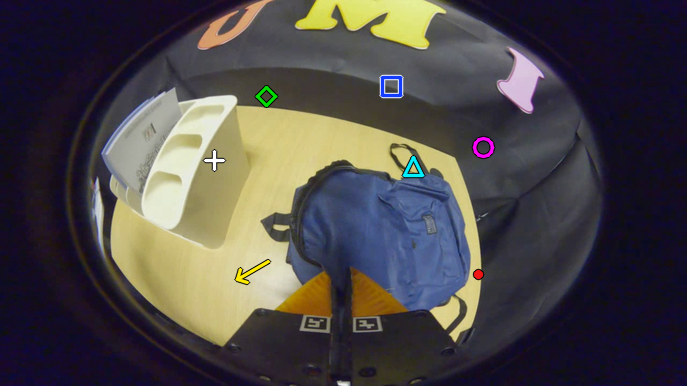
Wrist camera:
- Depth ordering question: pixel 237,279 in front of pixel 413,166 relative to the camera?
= Yes.
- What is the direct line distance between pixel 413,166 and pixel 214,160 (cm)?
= 50.1
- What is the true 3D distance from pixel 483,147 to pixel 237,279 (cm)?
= 83.5
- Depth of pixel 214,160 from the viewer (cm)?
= 19.7
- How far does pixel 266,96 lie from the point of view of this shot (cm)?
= 43.7
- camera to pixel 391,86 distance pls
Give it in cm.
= 34.9
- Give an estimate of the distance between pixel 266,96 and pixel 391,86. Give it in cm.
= 39.5
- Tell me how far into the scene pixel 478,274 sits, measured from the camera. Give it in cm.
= 37.2
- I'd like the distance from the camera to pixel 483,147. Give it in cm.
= 44.3
